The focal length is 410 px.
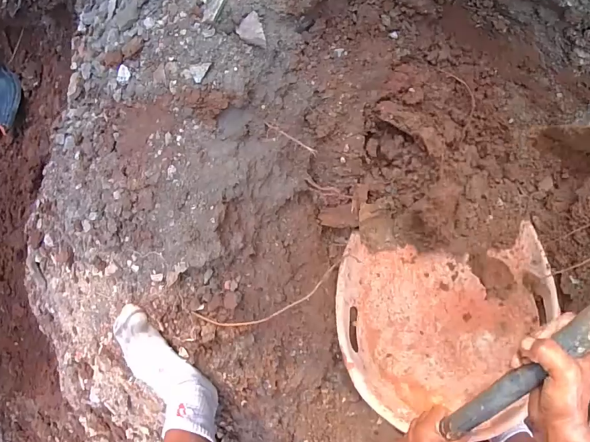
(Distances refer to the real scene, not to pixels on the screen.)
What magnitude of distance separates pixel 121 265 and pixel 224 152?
240 mm

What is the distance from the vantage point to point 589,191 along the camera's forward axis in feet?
1.816

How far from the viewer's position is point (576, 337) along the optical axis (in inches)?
11.01

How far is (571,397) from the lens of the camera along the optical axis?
27.1cm

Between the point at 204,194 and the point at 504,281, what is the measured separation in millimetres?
450

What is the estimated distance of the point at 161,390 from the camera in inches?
22.60

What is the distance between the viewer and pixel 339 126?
661 mm

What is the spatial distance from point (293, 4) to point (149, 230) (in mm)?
369

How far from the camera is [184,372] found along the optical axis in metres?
0.593

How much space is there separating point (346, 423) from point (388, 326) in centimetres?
24.8

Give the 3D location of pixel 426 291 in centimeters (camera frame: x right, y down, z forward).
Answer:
(25.9, 13.9, 76.9)

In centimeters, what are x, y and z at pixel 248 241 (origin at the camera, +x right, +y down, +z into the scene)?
(-7.3, 3.0, 63.4)

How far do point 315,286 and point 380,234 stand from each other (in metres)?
0.159

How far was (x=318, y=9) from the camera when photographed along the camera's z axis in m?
0.554

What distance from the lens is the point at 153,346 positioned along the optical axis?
0.588 m

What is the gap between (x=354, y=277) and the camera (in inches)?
29.92

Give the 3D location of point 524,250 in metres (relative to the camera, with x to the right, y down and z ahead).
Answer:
(0.424, 0.050, 0.674)
